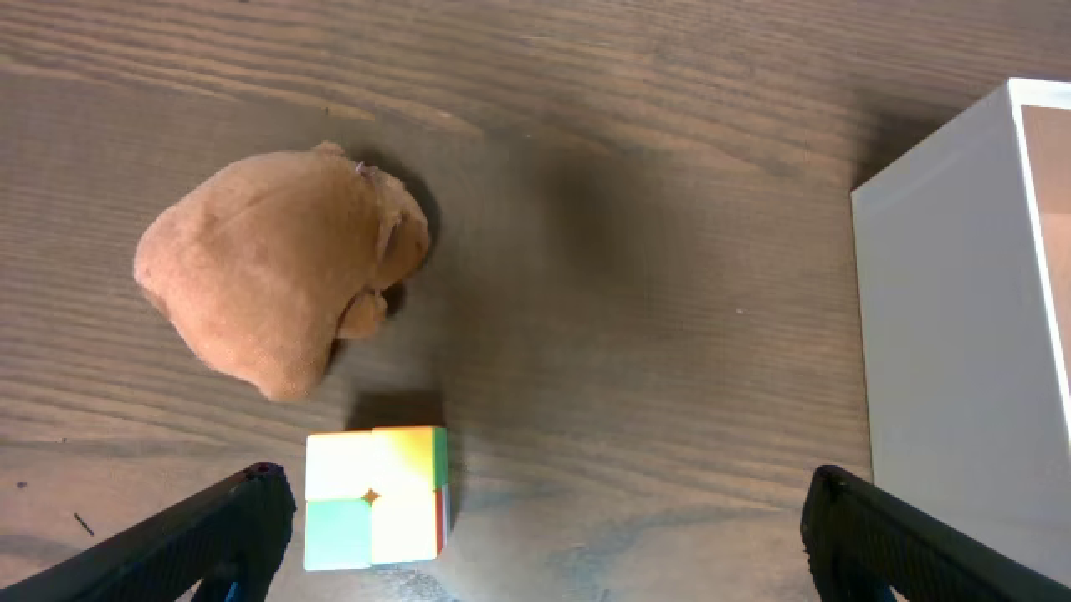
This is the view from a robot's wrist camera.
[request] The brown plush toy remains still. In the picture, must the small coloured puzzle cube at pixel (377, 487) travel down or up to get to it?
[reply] up
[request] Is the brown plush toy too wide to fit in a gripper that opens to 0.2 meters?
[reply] no
